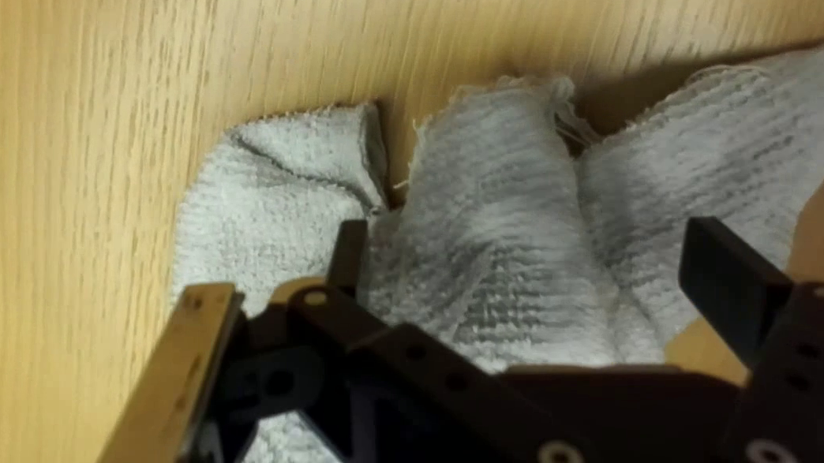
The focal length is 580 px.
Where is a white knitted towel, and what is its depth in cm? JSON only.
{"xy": [525, 251], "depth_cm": 17.7}
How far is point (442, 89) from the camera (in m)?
0.230
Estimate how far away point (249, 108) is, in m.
0.236
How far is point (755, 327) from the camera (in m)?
0.129
